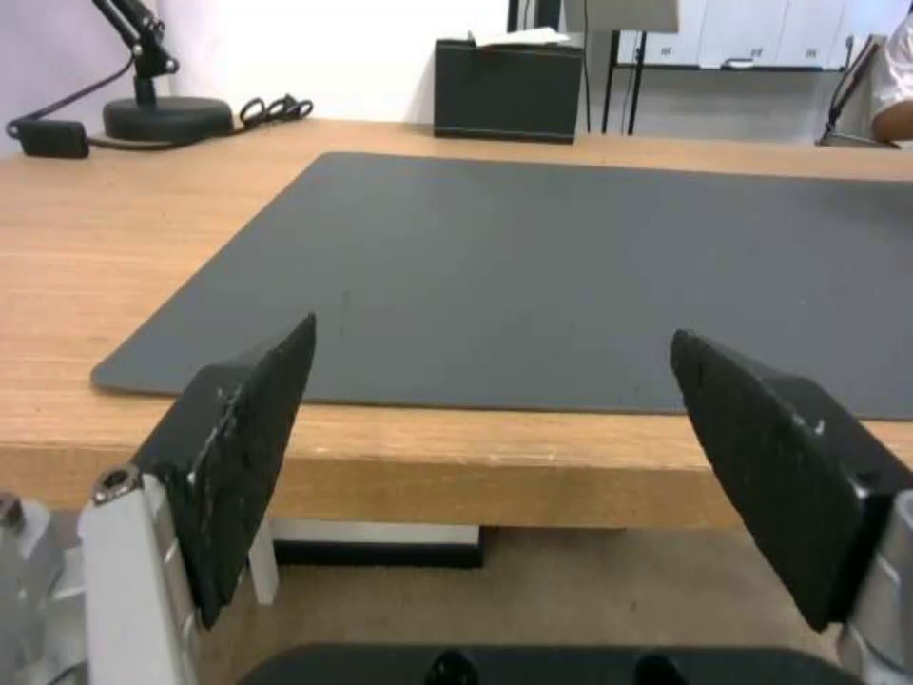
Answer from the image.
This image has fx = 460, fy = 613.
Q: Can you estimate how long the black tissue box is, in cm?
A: 19.5 cm
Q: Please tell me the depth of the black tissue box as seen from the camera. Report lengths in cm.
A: 61.6 cm
